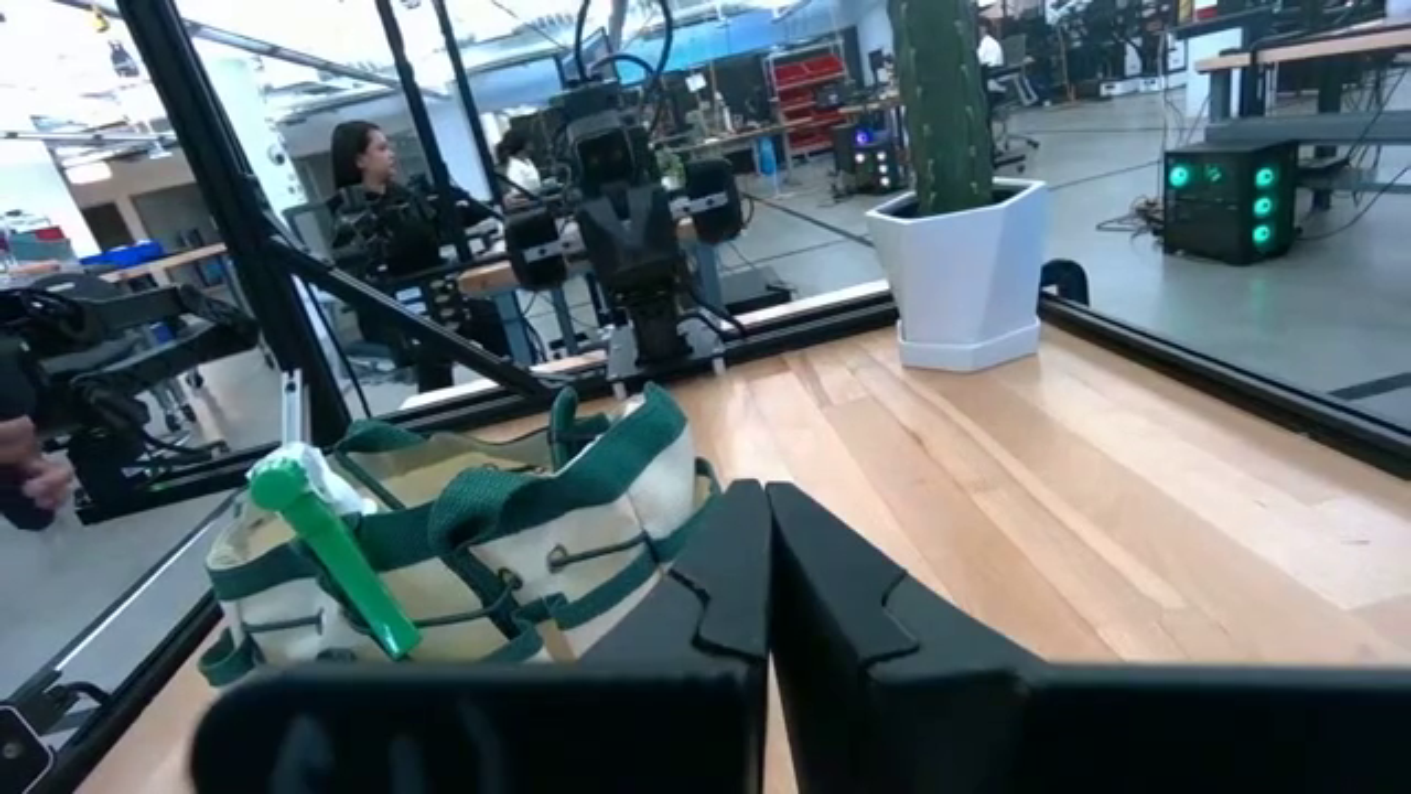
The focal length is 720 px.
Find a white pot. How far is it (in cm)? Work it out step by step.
Location: (962, 256)
Edge pixels: (958, 212), (981, 367)
Span in the image = √((981 - 958)² + (367 - 212)²) = 157 px
True span ≈ 13.2 cm
Distance from the camera = focal length · true span / span in the image = 720 · 13.2 / 157 = 60.5 cm
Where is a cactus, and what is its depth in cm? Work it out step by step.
Location: (942, 164)
Edge pixels: (906, 108), (987, 97)
Span in the image = √((987 - 906)² + (108 - 97)²) = 82 px
True span ≈ 6.3 cm
Distance from the camera = focal length · true span / span in the image = 720 · 6.3 / 82 = 55.3 cm
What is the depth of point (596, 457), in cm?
25.1
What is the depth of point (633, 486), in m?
0.258
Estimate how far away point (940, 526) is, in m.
0.414
